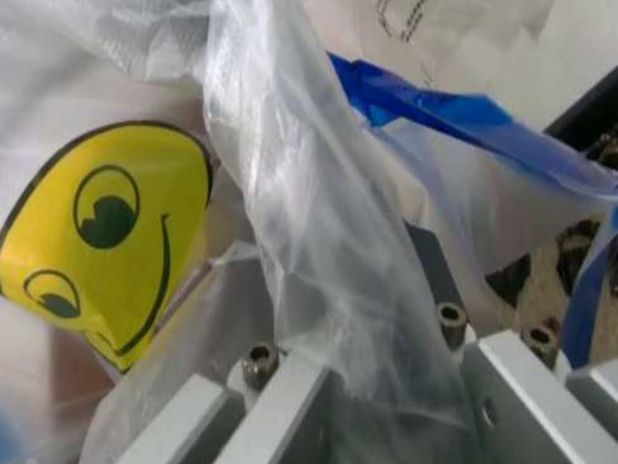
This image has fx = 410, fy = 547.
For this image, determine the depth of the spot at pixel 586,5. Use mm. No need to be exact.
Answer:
I'd say 351 millimeters.
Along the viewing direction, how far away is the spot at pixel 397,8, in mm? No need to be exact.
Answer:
Its depth is about 344 millimeters.
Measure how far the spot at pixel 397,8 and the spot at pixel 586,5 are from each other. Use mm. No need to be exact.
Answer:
It comes to 171 millimeters.
